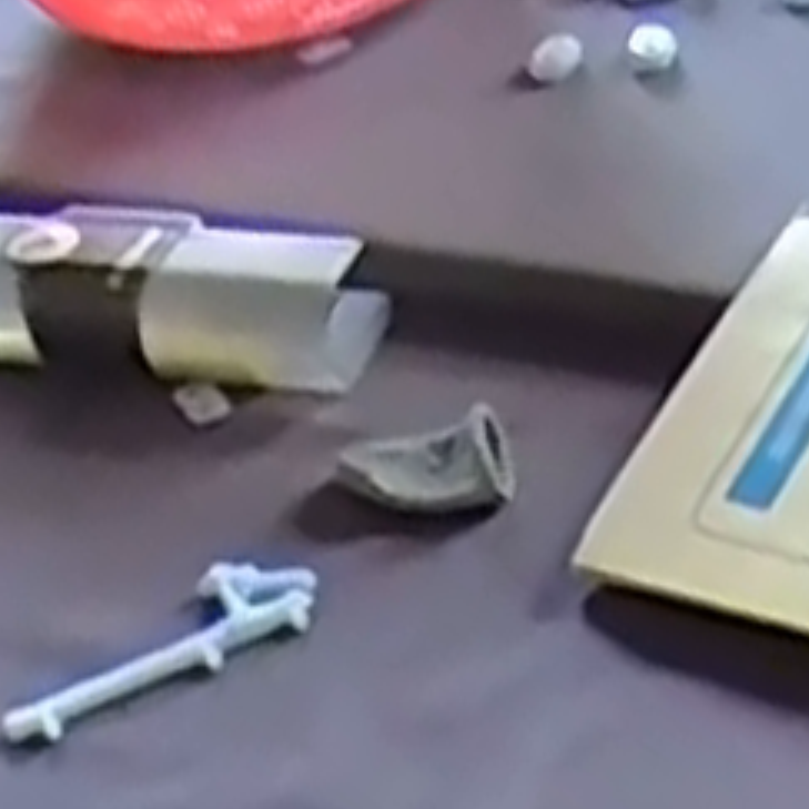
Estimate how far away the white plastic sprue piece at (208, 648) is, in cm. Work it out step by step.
Edges: (0, 726), (317, 576)
True size ≈ 8.5 cm
Size in the image = √((317 − 0)² + (726 − 576)²) = 351 px
Focal length ≈ 2190 px
Distance from the camera = focal length × true size ÷ size in the image = 2190 × 8.5 ÷ 351 = 53.0 cm
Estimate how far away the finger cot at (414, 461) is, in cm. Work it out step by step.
Edges: (340, 483), (504, 429)
True size ≈ 4.5 cm
Size in the image = √((504 − 340)² + (483 − 429)²) = 173 px
Distance from the camera = focal length × true size ÷ size in the image = 2190 × 4.5 ÷ 173 = 57.0 cm
